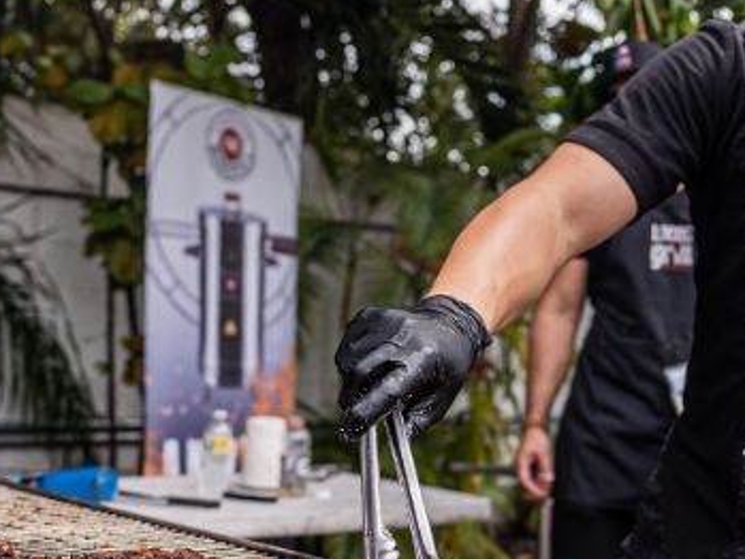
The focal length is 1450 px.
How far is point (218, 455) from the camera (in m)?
5.508
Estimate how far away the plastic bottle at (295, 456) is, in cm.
556.6
